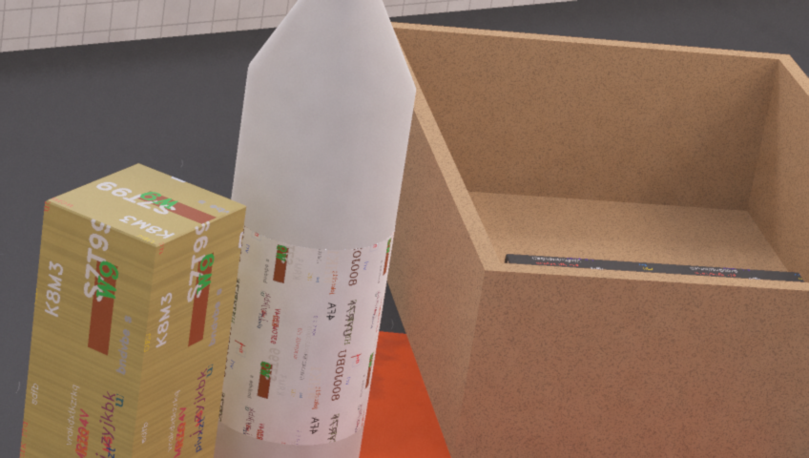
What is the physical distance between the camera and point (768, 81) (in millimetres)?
1887

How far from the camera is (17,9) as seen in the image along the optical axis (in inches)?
78.98

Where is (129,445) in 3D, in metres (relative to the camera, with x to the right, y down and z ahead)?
(-0.136, 0.107, 1.325)

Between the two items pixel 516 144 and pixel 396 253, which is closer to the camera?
pixel 396 253

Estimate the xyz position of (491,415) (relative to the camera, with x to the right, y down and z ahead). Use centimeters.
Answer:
(4.9, 10.5, 151.2)

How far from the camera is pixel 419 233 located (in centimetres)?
164.6

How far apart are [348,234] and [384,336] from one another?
0.930 ft

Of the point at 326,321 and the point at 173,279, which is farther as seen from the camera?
the point at 326,321

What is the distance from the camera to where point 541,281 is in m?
1.481

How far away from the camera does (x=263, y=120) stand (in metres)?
1.367

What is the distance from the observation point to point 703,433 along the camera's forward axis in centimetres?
154.0

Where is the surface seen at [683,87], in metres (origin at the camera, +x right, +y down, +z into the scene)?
(0.196, -0.100, 1.878)

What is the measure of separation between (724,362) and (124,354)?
15.10 inches

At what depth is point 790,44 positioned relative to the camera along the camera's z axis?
7.560 ft

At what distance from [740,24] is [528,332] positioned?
0.903 meters

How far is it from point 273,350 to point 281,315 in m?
0.021

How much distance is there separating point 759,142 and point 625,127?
10.1cm

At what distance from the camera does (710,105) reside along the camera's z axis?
1887 millimetres

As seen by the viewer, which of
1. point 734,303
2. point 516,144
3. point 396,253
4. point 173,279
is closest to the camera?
point 173,279

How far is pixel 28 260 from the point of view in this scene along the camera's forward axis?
5.525 feet

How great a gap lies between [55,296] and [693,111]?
0.687 meters

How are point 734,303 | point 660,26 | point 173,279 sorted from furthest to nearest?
point 660,26 → point 734,303 → point 173,279
